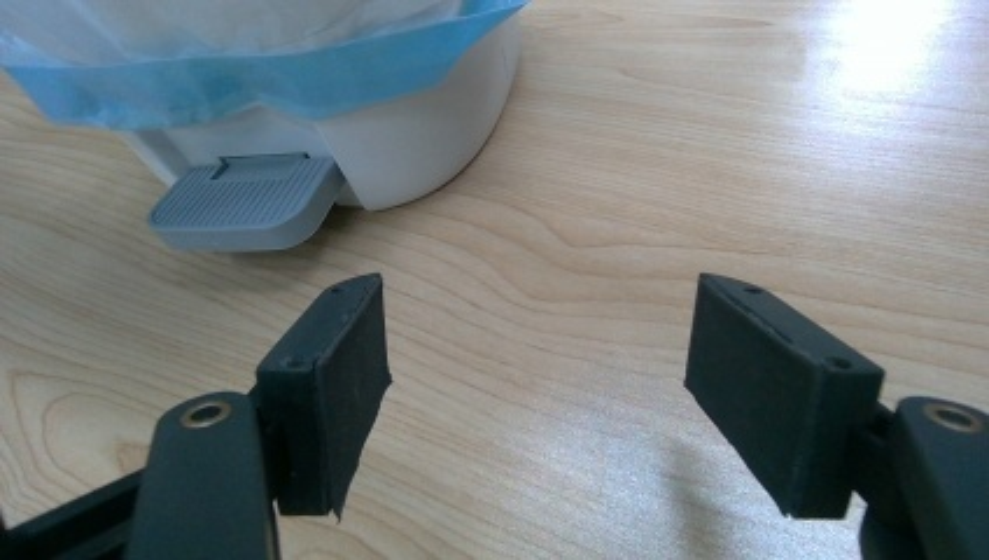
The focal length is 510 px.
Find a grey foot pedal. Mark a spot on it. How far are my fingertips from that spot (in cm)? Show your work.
Where the fingertips would meet: at (533, 309), depth ~ 11.2 cm
Grey foot pedal: at (246, 204), depth ~ 17.6 cm
Forward = object depth - fingertip depth = 17.6 - 11.2 = 6.4 cm
Right of the fingertips ~ -9.5 cm
Down from the fingertips ~ -3.3 cm
Straight-line distance = sqrt(forward**2 + right**2 + down**2) = sqrt(6.4**2 + (-9.5)**2 + (-3.3)**2) = 11.9 cm
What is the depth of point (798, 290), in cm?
14.9
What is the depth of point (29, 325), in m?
0.207
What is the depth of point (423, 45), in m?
0.147
